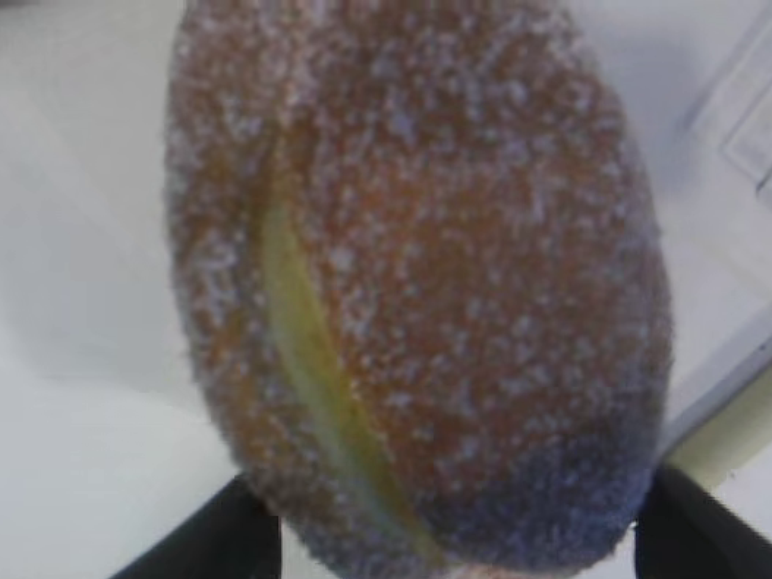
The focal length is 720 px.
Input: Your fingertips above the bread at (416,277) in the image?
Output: No.
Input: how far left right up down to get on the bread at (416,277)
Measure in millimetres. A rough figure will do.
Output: 6 millimetres to the left and 49 millimetres up, then it's aligned.
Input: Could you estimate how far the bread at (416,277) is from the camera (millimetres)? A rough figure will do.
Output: Depth: 81 millimetres.
